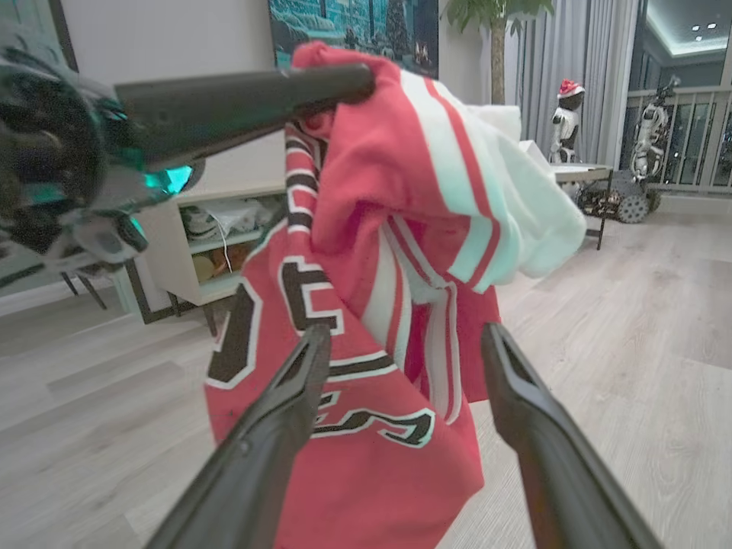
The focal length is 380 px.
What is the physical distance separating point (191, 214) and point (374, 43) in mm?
1362

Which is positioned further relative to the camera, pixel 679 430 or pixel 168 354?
pixel 168 354

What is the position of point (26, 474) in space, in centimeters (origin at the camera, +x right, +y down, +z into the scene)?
(-76.4, 45.1, 90.3)

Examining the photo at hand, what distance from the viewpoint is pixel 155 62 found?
4.956ft

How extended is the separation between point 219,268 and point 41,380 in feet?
2.161

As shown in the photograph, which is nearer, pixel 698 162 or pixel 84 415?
pixel 84 415

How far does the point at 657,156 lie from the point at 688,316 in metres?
1.937

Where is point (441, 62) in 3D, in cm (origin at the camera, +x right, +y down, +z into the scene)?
(52.3, -145.8, 256.6)

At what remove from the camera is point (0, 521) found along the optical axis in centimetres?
78.6

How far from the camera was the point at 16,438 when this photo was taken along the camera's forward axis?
3.368ft

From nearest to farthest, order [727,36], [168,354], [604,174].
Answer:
[168,354] < [604,174] < [727,36]

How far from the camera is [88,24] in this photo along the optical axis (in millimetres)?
1351

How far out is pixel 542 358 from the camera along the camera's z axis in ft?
3.658

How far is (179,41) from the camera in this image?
1549 mm

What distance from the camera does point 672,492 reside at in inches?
25.87

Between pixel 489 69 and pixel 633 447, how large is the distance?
2.744 metres

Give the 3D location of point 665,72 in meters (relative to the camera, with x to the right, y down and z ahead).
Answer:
(2.523, -1.710, 2.939)

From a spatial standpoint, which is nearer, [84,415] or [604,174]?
[84,415]

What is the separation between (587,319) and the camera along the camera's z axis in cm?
132.7

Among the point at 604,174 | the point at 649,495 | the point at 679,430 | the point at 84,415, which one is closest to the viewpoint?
the point at 649,495

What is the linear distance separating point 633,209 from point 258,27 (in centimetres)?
270.8

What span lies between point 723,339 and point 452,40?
7.958 ft

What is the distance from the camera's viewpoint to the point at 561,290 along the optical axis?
158.9cm
